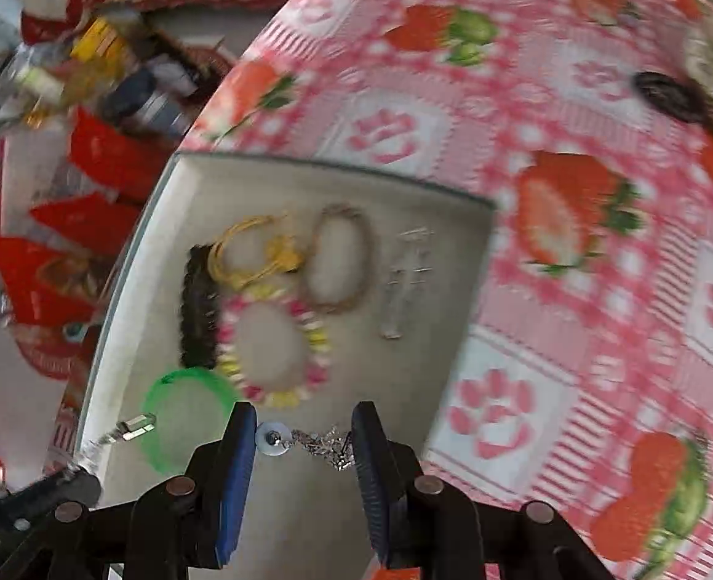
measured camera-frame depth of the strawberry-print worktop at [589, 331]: 175 millimetres
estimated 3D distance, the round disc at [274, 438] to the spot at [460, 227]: 142 millimetres
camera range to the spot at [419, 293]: 199 millimetres
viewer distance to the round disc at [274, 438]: 128 millimetres
